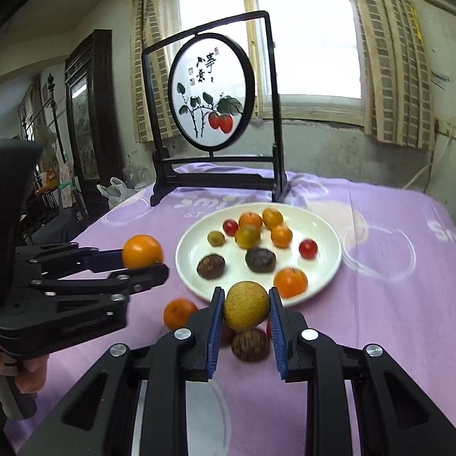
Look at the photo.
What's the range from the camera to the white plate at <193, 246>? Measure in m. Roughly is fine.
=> 0.37 meters
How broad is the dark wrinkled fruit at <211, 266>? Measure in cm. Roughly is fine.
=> 4 centimeters
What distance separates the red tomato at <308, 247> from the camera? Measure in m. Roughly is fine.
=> 0.32 meters
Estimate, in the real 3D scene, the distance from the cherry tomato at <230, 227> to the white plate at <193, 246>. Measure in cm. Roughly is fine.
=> 7 centimeters
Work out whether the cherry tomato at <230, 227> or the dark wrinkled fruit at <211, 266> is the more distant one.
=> the cherry tomato
